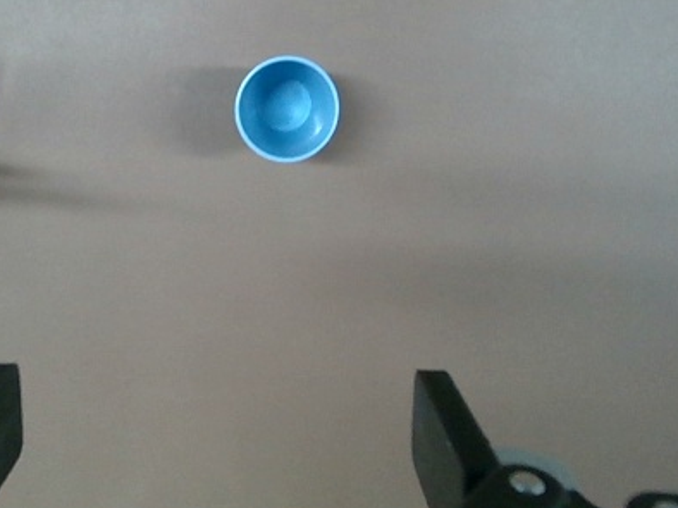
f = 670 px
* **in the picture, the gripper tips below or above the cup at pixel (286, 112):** Below.
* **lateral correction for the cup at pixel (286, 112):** Right.
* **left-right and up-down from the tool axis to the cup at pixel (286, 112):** 33 millimeters right, 62 millimeters up.
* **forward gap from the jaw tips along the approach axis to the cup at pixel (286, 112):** 431 millimeters.
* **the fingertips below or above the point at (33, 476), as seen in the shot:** Above.
